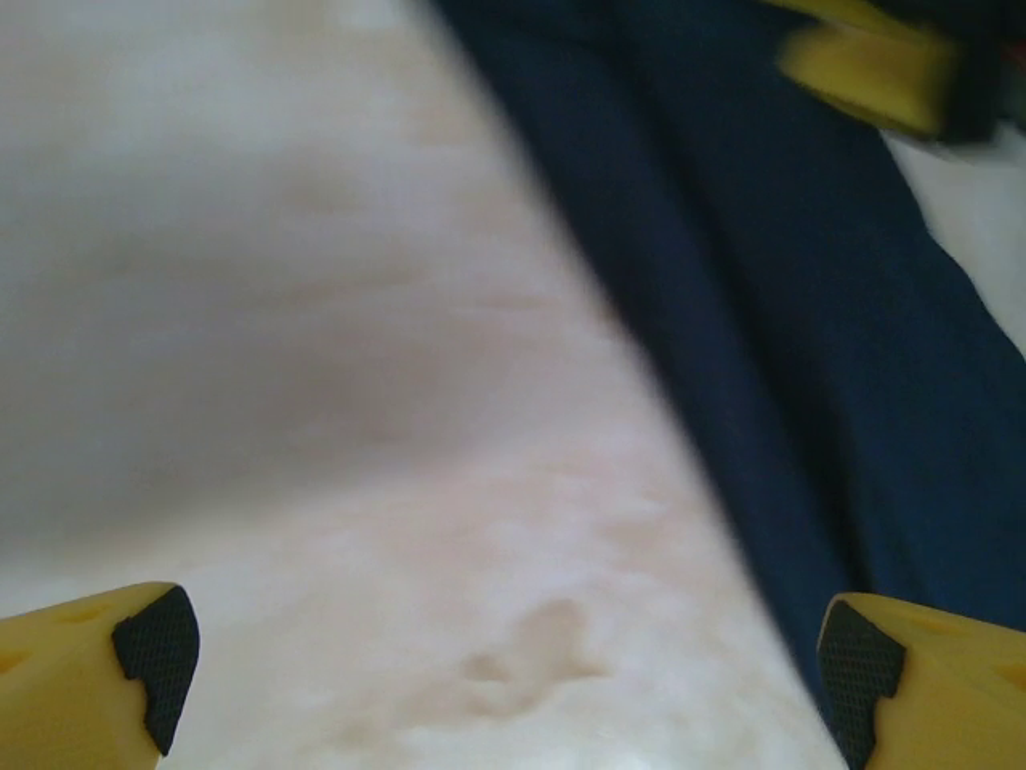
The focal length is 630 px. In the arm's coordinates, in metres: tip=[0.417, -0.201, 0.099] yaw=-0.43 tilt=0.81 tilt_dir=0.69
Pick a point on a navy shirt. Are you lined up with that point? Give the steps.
Navy shirt: at (770, 321)
Spot straight below the gripper: (379, 591)
Gap right in the picture ≈ 0.138 m
Gap up in the picture ≈ 0.093 m
Picture right, in the arm's axes = (cos(yaw), sin(yaw)) = (cos(-0.43), sin(-0.43)) = (0.909, -0.417)
Picture up, in the arm's axes = (-sin(yaw), cos(yaw)) = (0.417, 0.909)
Move = gap right * picture right + gap up * picture up = 0.138 * (0.909, -0.417) + 0.093 * (0.417, 0.909) = (0.164, 0.027) m
Goal = tip + move = (0.417, -0.201) + (0.164, 0.027) = (0.581, -0.174) m
Length of the move = sqrt(0.164^2 + 0.027^2) = 0.166 m
Lined up (within 0.02 m)? 0.166 >= 0.02, so no
